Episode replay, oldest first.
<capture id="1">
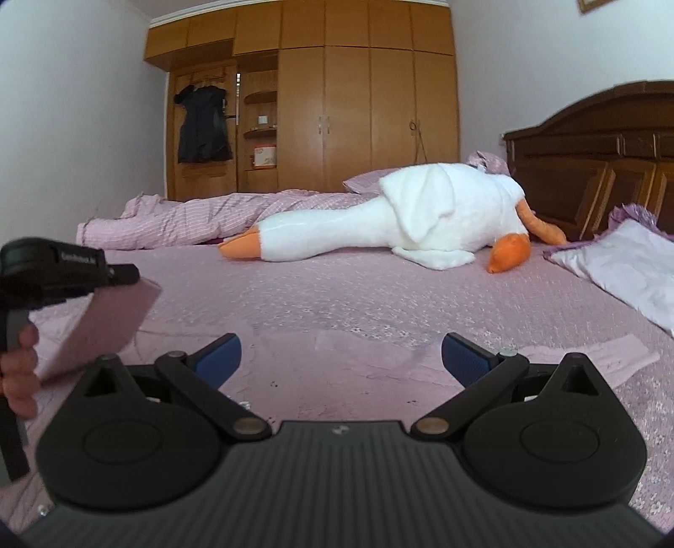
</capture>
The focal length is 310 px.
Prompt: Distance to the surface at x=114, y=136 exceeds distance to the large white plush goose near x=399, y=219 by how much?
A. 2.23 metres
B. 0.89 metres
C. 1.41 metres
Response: C

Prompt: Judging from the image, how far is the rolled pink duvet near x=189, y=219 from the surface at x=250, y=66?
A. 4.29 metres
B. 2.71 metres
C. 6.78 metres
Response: B

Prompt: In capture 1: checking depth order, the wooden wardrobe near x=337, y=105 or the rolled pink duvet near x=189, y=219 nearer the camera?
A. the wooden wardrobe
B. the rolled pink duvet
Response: B

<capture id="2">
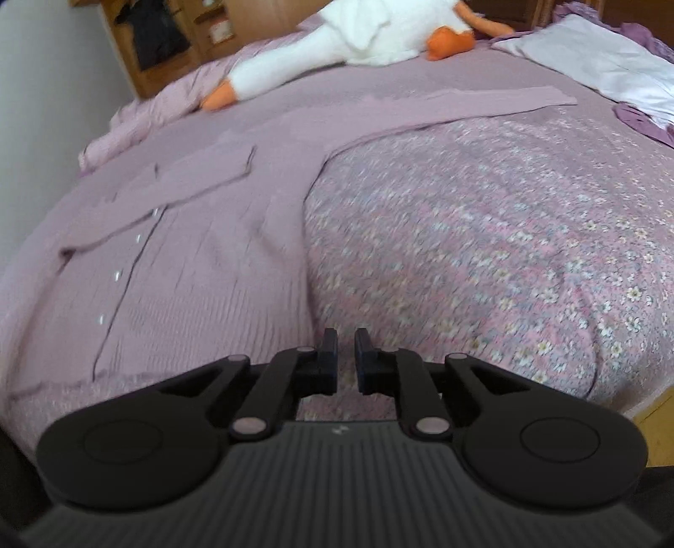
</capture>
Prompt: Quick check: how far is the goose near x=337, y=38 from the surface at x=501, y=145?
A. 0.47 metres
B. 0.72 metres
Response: B

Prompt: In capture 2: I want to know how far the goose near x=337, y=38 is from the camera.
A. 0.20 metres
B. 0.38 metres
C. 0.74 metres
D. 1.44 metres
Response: C

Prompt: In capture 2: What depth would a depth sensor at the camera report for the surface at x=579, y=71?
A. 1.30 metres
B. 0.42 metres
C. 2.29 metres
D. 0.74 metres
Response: B

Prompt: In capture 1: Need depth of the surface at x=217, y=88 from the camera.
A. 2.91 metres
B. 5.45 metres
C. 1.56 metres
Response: A

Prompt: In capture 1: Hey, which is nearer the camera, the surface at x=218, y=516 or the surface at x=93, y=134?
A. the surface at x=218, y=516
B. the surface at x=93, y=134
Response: A

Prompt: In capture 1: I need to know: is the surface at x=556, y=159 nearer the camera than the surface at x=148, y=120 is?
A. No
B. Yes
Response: B

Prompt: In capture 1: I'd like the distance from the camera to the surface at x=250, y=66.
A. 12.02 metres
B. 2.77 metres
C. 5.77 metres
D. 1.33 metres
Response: B

